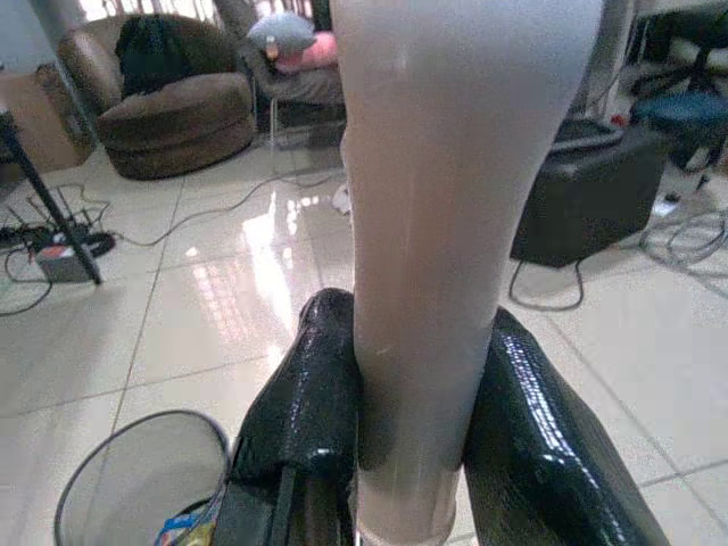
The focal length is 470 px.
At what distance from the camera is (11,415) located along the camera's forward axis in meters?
1.060

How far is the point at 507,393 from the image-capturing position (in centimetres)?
6.5

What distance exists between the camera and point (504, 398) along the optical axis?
6.5 centimetres

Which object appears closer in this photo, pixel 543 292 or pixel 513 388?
pixel 513 388

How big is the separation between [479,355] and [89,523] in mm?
794

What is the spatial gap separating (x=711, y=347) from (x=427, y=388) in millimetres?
1180

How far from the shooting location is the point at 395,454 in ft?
0.231

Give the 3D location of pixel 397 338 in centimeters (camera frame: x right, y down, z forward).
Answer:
(0.4, 0.9, 6.3)

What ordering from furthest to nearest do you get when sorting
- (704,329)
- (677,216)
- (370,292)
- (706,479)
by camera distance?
1. (677,216)
2. (704,329)
3. (706,479)
4. (370,292)

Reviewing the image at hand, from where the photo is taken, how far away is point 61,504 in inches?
23.88

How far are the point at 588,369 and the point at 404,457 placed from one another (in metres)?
1.035

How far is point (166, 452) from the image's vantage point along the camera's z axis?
2.461 feet

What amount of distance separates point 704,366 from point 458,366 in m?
1.134

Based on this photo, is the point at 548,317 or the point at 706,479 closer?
the point at 706,479

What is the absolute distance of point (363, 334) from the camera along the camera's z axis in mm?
66

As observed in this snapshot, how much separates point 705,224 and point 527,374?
5.129 ft

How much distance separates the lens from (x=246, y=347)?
45.32 inches

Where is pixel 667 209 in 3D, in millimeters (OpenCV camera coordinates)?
(877, -189, 1357)

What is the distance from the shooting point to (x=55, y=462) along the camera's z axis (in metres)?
0.946

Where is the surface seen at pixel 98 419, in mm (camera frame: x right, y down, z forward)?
(-600, 322, 1023)

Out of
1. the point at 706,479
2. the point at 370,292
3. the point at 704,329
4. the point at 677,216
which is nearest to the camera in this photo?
the point at 370,292

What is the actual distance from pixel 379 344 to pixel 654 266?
1.362 metres

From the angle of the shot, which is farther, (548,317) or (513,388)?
(548,317)
